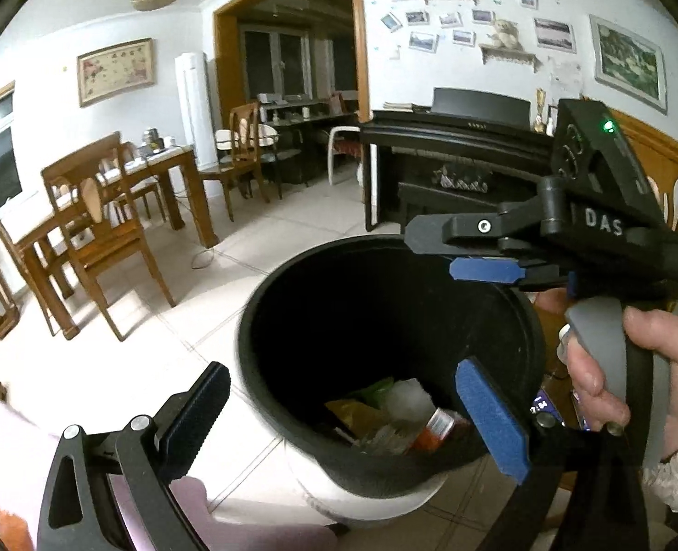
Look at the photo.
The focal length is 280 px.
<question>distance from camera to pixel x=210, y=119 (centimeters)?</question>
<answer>301</answer>
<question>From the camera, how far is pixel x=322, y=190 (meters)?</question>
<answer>3.08</answer>
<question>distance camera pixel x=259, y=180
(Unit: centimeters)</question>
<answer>284</answer>
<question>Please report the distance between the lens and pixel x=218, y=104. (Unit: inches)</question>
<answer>125</answer>
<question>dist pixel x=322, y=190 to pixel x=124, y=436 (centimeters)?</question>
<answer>319</answer>
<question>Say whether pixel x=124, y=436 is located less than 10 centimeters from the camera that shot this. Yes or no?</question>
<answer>Yes</answer>
